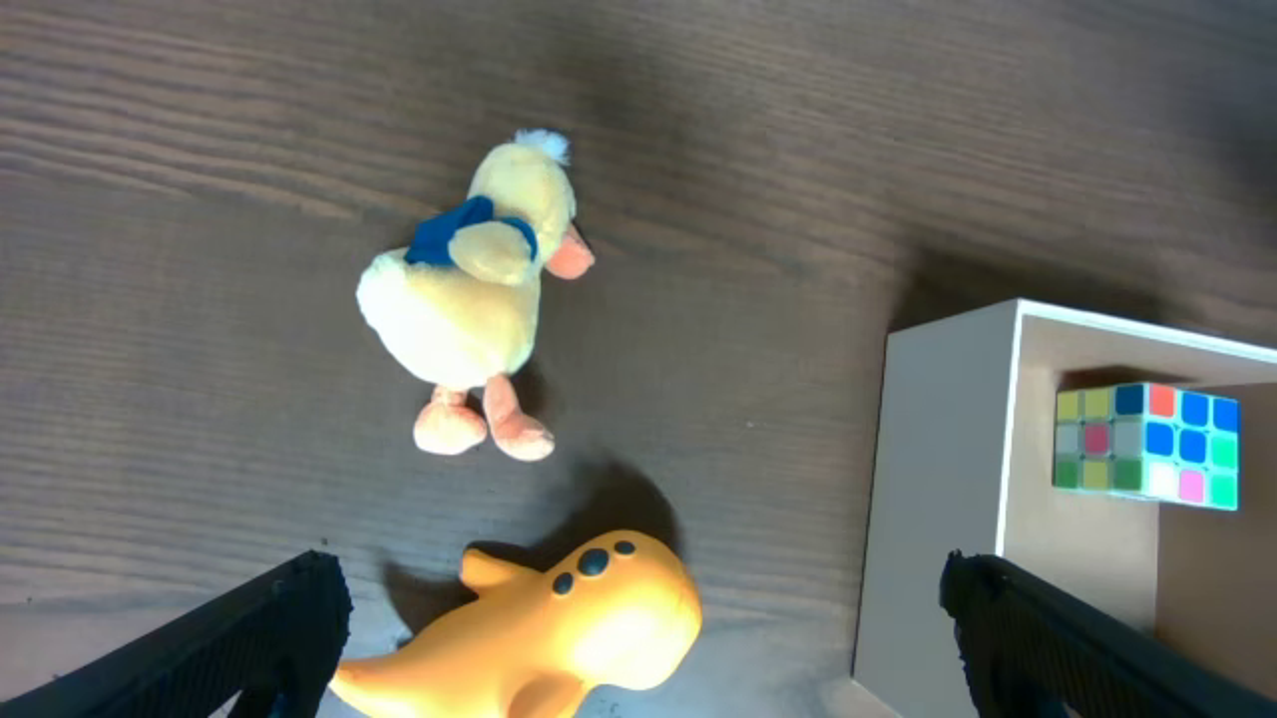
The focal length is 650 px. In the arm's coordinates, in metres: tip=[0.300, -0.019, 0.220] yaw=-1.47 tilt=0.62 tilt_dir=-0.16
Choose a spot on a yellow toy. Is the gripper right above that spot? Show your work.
Yellow toy: at (583, 627)
Spot straight below the gripper: (553, 494)
Gap right in the picture ≈ 0.010 m
Gap up in the picture ≈ -0.048 m
Picture right, in the arm's axes = (cos(yaw), sin(yaw)) = (cos(-1.47), sin(-1.47)) = (0.101, -0.995)
Picture up, in the arm's axes = (-sin(yaw), cos(yaw)) = (0.995, 0.101)
Move = gap right × picture right + gap up × picture up = 0.010 × (0.101, -0.995) + (-0.048) × (0.995, 0.101) = (-0.047, -0.015) m
New position = tip + move = (0.300, -0.019) + (-0.047, -0.015) = (0.253, -0.034) m
Length of the move = √((-0.047)² + (-0.015)²) = 0.049 m
Lined up (within 0.02 m)? 0.049 ≥ 0.02, so no
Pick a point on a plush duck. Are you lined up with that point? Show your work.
Plush duck: at (449, 290)
Spot straight below the gripper: (553, 494)
Gap right in the picture ≈ -0.048 m
Gap up in the picture ≈ 0.085 m
Picture right, in the arm's axes = (cos(yaw), sin(yaw)) = (cos(-1.47), sin(-1.47)) = (0.101, -0.995)
Picture up, in the arm's axes = (-sin(yaw), cos(yaw)) = (0.995, 0.101)
Move = gap right × picture right + gap up × picture up = -0.048 × (0.101, -0.995) + 0.085 × (0.995, 0.101) = (0.080, 0.056) m
New position = tip + move = (0.300, -0.019) + (0.080, 0.056) = (0.380, 0.037) m
Length of the move = √(0.080² + 0.056²) = 0.098 m
Lined up (within 0.02 m)? 0.098 ≥ 0.02, so no
